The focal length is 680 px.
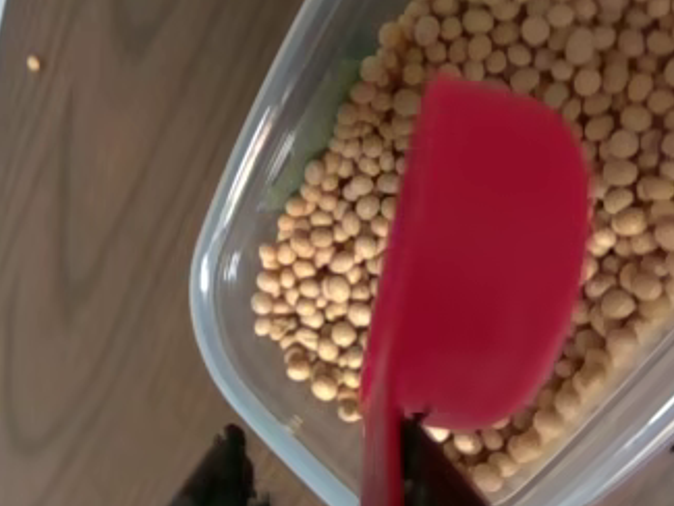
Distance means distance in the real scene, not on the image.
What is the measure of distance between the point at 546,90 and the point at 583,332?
0.197 feet

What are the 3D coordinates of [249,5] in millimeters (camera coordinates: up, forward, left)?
(95, 257, 34)

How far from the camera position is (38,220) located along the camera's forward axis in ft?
1.117

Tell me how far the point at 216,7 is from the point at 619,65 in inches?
6.54

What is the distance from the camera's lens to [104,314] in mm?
324

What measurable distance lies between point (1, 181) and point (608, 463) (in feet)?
1.069

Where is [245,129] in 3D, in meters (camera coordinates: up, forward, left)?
(0.032, 0.175, 0.024)

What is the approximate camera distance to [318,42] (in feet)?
0.547

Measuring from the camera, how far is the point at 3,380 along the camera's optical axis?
0.378m

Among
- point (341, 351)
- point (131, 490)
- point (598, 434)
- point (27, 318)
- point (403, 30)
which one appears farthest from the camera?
point (27, 318)

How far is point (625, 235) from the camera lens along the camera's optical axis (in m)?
0.159

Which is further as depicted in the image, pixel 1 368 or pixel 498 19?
pixel 1 368

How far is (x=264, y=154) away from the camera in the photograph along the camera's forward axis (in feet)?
0.584

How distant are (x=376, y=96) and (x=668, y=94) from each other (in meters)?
0.069

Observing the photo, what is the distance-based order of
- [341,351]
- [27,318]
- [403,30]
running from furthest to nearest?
1. [27,318]
2. [341,351]
3. [403,30]

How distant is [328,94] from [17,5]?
0.759ft

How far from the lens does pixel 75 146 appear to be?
31.9 cm

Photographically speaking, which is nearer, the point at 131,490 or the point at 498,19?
the point at 498,19

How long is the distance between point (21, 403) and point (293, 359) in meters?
0.249

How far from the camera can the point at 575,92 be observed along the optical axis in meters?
0.162

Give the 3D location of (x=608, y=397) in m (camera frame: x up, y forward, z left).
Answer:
(-0.033, 0.155, -0.061)

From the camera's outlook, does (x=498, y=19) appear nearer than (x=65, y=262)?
Yes

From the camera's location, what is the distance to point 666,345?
0.140 meters
